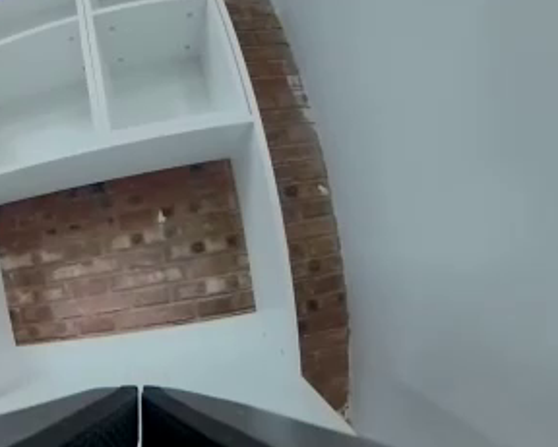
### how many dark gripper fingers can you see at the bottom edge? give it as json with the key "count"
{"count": 2}

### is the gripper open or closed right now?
the gripper is closed.

### Can you tell me whether the spot at column 270, row 380 or the spot at pixel column 186, row 161 is closer to the camera?
spot at column 270, row 380

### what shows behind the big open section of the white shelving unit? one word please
bricks

### Which has the larger depth value, the spot at pixel column 291, row 268 or the spot at pixel column 407, row 312?
spot at pixel column 291, row 268

### What's the depth of the brick wall at column 126, row 250 in this frame (metres)?
0.739

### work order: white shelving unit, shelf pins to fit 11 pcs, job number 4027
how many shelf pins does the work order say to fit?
11 pcs

### dist the spot at column 270, row 380 to the spot at pixel column 22, row 35 (metres)?
0.917

